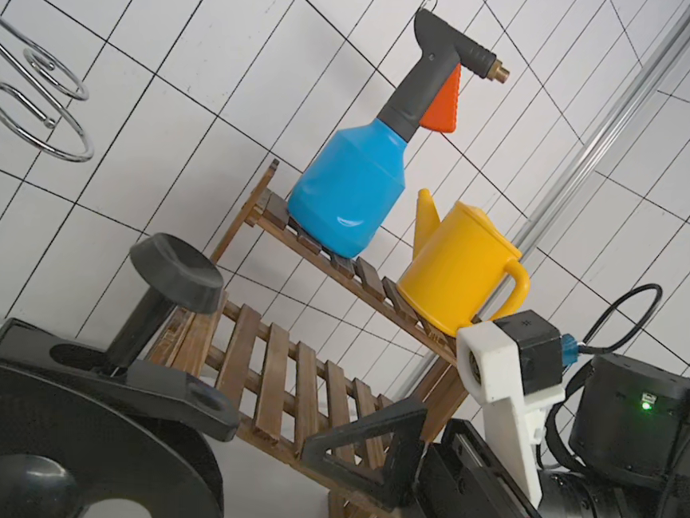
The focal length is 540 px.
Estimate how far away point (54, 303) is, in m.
0.594
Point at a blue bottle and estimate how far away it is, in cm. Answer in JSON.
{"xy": [349, 188], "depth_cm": 51.4}
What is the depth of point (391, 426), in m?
0.299
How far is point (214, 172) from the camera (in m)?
0.632
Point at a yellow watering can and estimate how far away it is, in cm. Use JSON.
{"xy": [461, 262], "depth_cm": 57.1}
